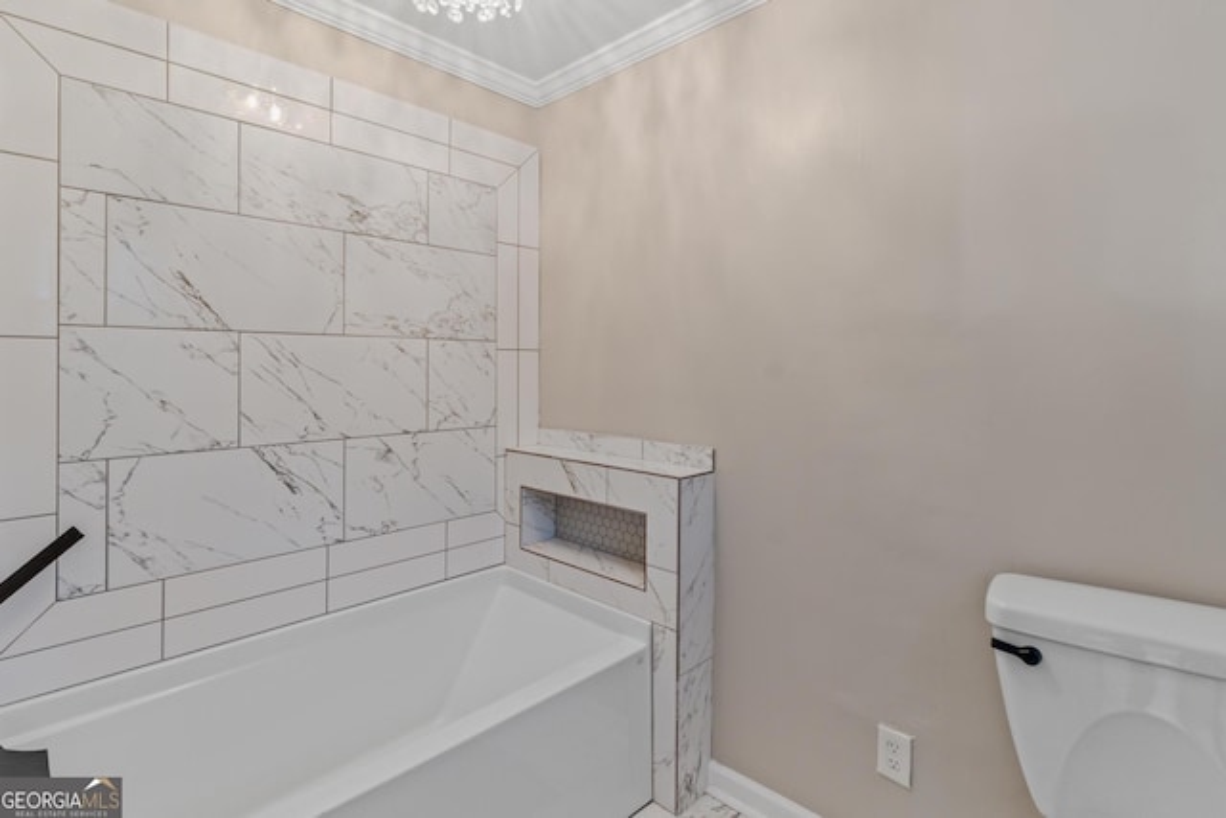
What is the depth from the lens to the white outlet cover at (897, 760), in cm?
148.1
